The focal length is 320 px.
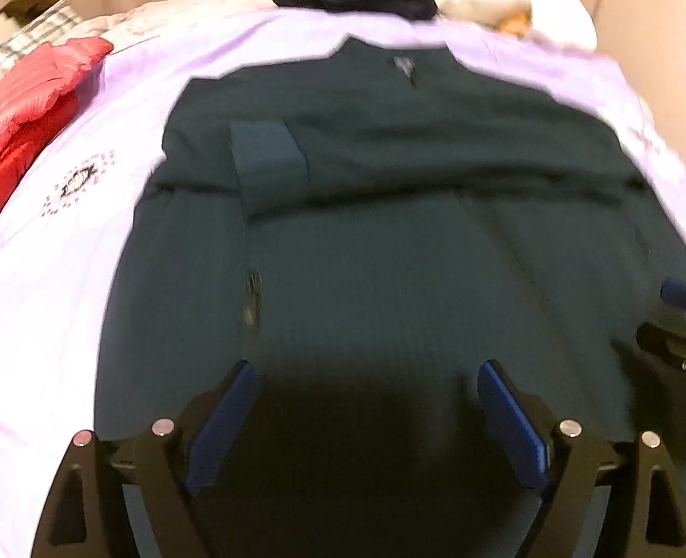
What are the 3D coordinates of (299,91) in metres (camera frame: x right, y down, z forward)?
(-0.050, -0.199, 0.294)

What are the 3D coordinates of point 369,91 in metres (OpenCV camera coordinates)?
(0.027, -0.209, 0.308)

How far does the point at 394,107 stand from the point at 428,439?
0.934 ft

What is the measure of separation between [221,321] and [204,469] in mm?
93

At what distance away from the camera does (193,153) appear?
22.0 centimetres

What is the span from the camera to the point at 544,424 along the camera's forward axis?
0.069 m

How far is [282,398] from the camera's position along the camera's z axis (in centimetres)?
13.3

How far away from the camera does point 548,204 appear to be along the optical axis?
21.6cm

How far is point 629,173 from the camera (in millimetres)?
232

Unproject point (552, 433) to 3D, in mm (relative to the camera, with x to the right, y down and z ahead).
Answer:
(56, 42, 64)

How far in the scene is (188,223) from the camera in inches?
7.60

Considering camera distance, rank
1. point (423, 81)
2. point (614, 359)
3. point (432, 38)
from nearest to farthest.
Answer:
point (614, 359) → point (423, 81) → point (432, 38)

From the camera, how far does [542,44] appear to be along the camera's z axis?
0.436 m

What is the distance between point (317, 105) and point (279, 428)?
0.904 feet

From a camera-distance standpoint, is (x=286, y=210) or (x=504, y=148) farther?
(x=504, y=148)

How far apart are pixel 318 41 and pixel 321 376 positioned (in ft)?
1.691

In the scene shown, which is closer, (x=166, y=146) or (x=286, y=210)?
(x=286, y=210)

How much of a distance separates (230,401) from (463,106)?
0.340 meters

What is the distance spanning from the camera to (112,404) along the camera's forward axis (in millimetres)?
121

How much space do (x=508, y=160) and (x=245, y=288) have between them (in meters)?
0.209

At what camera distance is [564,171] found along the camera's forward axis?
0.213 m

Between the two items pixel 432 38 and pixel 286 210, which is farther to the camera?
pixel 432 38

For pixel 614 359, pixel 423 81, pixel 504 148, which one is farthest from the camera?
pixel 423 81
